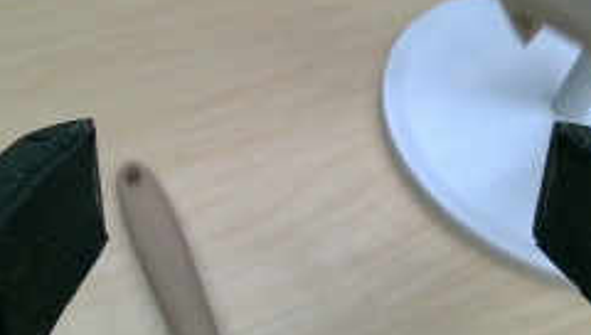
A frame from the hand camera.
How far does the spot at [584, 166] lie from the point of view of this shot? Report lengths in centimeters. About 9.0 cm
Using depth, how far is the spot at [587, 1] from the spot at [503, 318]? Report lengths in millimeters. About 141 mm
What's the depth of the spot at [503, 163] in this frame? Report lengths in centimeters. About 28.2 cm
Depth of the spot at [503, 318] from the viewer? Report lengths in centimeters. About 24.7 cm
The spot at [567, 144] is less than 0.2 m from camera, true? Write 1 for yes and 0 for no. 1
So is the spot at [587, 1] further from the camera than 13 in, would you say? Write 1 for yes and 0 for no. 0
